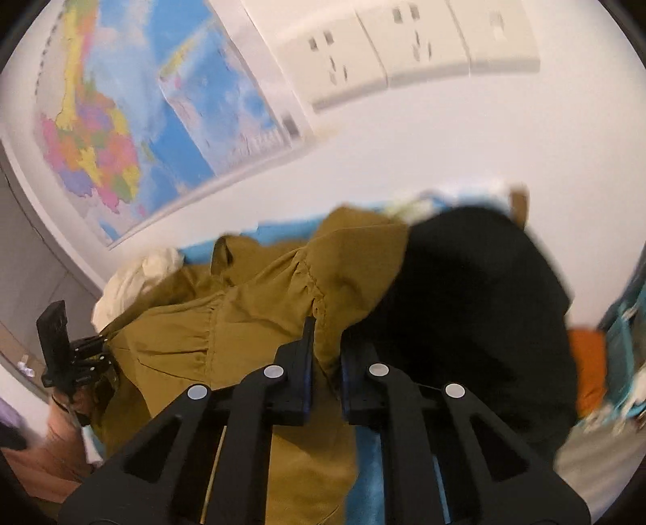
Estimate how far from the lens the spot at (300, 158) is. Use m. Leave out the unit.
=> 0.299
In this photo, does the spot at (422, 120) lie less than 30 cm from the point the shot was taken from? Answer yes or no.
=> yes
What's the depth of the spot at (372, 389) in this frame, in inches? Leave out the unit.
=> 2.8
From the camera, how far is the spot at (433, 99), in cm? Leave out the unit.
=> 20.6
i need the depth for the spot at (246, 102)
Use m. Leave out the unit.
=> 0.251
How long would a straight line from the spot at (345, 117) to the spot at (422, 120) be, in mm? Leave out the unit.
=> 87
